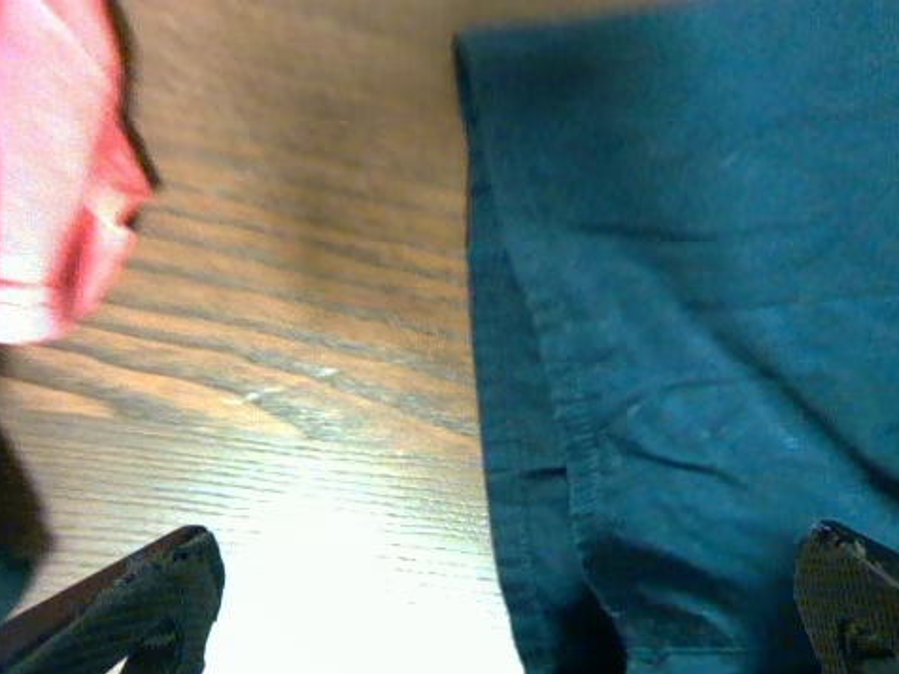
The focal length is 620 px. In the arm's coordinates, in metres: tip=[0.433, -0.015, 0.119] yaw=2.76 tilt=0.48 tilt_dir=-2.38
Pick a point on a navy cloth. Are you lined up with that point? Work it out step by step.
Navy cloth: at (790, 180)
Going straight down, the gripper lands at: (433, 426)
Error right in the image ≈ 0.140 m
Error up in the image ≈ 0.096 m
Image right, in the arm's axes = (cos(yaw), sin(yaw)) = (cos(2.76), sin(2.76)) = (-0.928, 0.372)
Image up, in the arm's axes = (-sin(yaw), cos(yaw)) = (-0.372, -0.928)
Move = error right · image right + error up · image up = 0.140 · (-0.928, 0.372) + 0.096 · (-0.372, -0.928) = (-0.166, -0.037) m
Target = tip + move = (0.433, -0.015) + (-0.166, -0.037) = (0.267, -0.052) m
Distance to move = √((-0.166)² + (-0.037)²) = 0.170 m
Lined up (within 0.02 m)? 0.170 ≥ 0.02, so no
